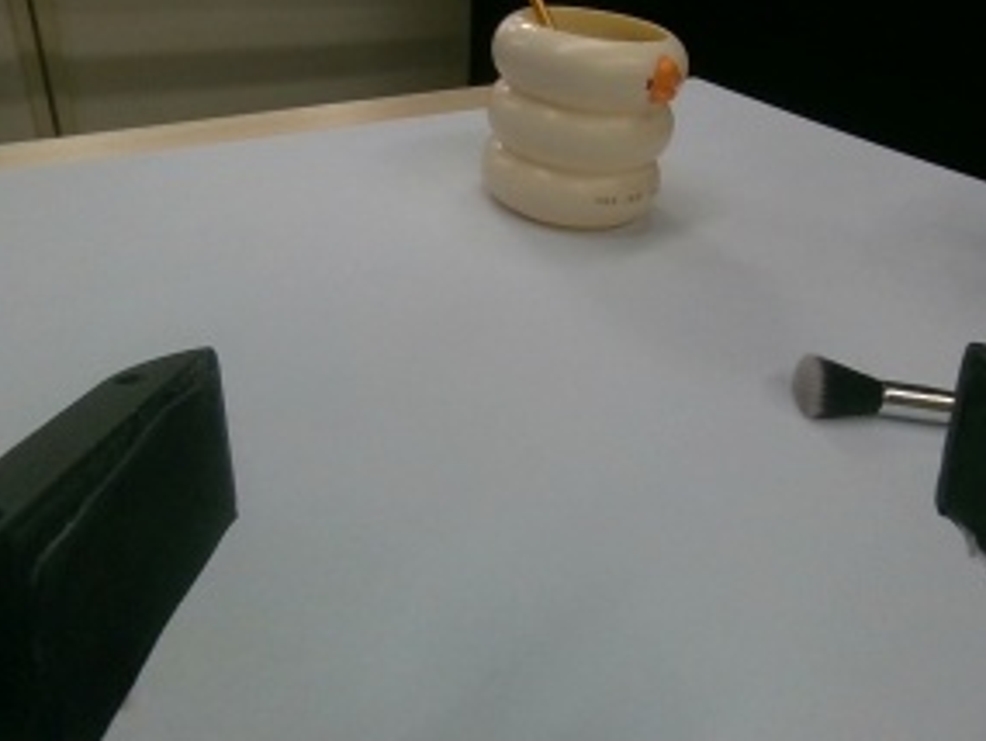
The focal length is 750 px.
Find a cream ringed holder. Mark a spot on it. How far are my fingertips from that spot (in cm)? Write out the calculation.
Where the fingertips would meet: pixel (577, 369), depth ≈ 11.2 cm
Cream ringed holder: pixel (579, 119), depth ≈ 36.9 cm
Ahead = object depth - fingertip depth = 36.9 - 11.2 = 25.7 cm
Right of the fingertips ≈ 2.6 cm
Down from the fingertips ≈ -10.8 cm
Total distance = √(ahead² + right² + down²) = √(25.7² + 2.6² + (-10.8)²) = 28.0 cm
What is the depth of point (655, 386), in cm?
29.3
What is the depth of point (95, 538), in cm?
6.7
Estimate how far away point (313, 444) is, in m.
0.24
